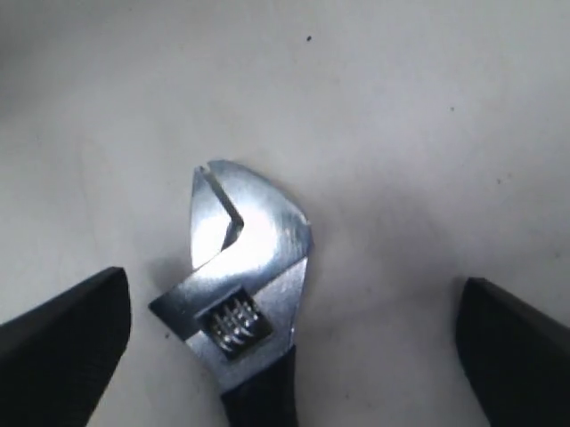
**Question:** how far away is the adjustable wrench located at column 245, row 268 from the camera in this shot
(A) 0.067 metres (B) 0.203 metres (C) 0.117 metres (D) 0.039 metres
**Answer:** (C)

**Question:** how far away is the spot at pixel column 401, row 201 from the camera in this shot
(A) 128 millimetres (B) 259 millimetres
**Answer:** (A)

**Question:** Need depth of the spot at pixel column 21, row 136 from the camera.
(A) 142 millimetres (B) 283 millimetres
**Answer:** (A)

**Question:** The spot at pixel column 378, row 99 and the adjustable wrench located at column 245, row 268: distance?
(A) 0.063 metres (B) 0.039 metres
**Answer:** (A)

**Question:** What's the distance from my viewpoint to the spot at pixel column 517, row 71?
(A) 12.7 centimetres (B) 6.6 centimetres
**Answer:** (A)

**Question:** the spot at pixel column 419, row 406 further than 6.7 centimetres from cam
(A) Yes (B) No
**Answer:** (A)

